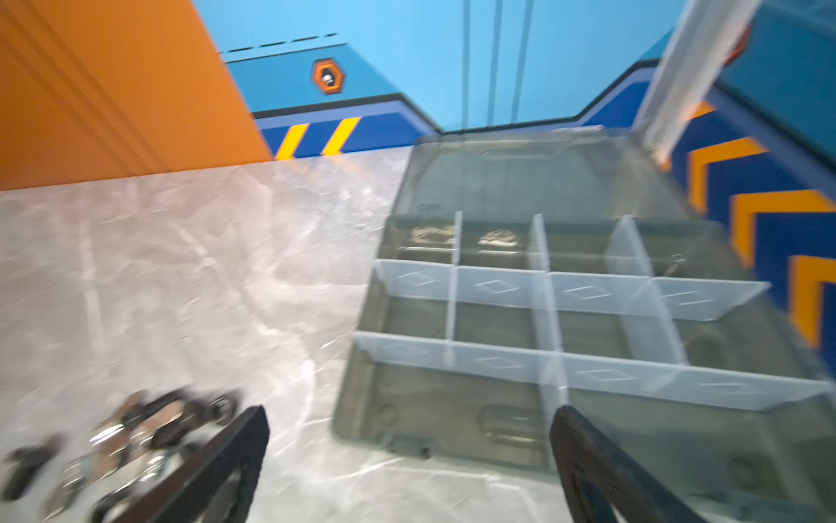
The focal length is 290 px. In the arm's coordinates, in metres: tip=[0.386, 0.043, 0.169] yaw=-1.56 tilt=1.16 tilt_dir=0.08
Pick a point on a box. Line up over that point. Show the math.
Box: pixel (565, 290)
Going straight down, the gripper lands at: (440, 470)
Gap right in the picture ≈ 0.115 m
Gap up in the picture ≈ 0.110 m
Picture right, in the arm's axes = (cos(yaw), sin(yaw)) = (cos(-1.56), sin(-1.56)) = (0.011, -1.000)
Picture up, in the arm's axes = (-sin(yaw), cos(yaw)) = (1.000, 0.011)
Move = gap right × picture right + gap up × picture up = 0.115 × (0.011, -1.000) + 0.110 × (1.000, 0.011) = (0.111, -0.114) m
Goal = tip + move = (0.386, 0.043) + (0.111, -0.114) = (0.497, -0.071) m
Length of the move = √(0.111² + (-0.114)²) = 0.159 m
Lined up to begin with (within 0.02 m)? 0.159 ≥ 0.02, so no
